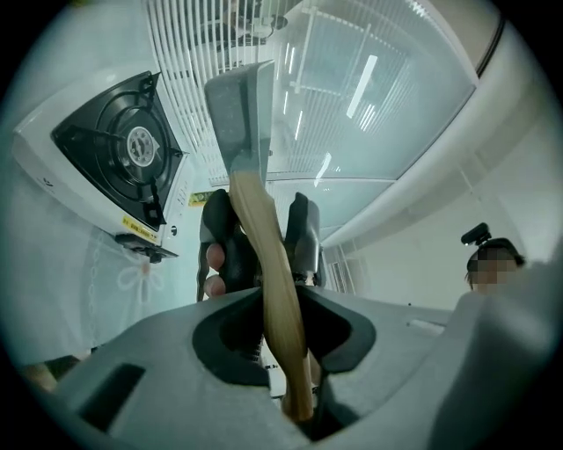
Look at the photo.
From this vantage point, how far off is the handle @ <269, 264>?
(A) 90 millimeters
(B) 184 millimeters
A
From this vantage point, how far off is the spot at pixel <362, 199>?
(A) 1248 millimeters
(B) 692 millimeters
A
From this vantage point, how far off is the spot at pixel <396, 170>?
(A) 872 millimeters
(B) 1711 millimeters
A
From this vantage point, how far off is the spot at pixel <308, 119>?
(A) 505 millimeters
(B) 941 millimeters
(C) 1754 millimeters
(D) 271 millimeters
A
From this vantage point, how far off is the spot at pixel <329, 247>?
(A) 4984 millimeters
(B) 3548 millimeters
B
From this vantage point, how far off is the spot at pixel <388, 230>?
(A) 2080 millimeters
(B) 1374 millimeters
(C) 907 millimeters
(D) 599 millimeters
A
